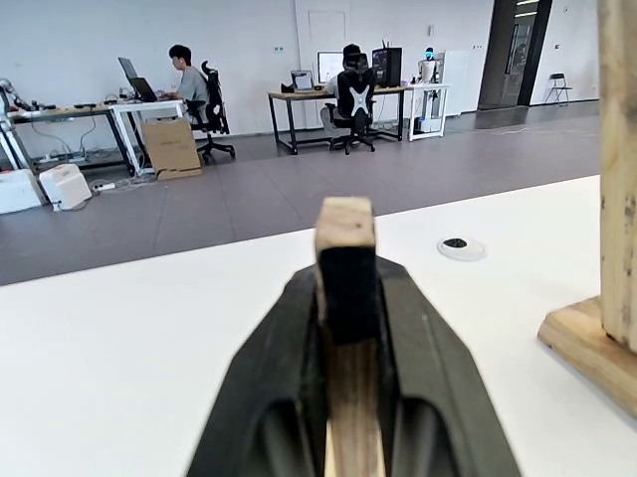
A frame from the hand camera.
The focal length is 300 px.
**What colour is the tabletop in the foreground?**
The tabletop is white.

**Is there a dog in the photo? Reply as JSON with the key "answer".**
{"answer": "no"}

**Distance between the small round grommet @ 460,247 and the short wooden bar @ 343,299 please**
Somewhere around 36.4 centimetres.

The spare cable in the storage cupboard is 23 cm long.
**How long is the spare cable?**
23 cm

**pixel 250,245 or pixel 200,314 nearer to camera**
Pixel 200,314 is the nearer one.

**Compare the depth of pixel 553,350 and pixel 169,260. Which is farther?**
Pixel 169,260 is further away.

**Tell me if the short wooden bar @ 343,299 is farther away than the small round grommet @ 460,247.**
no

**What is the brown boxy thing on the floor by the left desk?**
It is a cardboard box.

